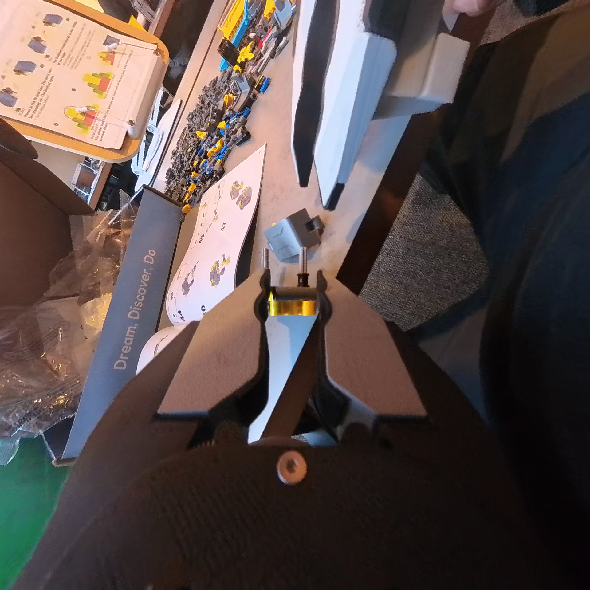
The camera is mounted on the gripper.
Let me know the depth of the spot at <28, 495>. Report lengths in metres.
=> 0.252
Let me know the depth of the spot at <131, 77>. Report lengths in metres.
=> 0.498
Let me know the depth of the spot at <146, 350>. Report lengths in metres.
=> 0.243
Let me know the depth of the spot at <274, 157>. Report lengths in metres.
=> 0.234
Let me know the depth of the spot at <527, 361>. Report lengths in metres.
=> 0.121
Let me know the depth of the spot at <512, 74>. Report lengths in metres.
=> 0.218
